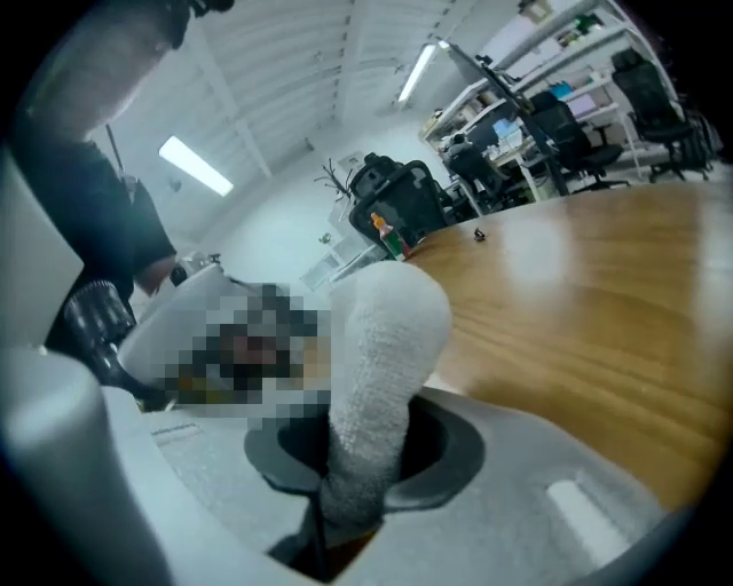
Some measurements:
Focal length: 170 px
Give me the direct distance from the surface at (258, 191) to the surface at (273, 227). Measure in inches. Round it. 27 inches.
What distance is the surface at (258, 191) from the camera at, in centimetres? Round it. 230 centimetres.
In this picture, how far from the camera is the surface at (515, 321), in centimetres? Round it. 13 centimetres.
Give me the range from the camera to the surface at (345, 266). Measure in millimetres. 1765 millimetres.
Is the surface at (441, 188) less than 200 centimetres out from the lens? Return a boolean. False
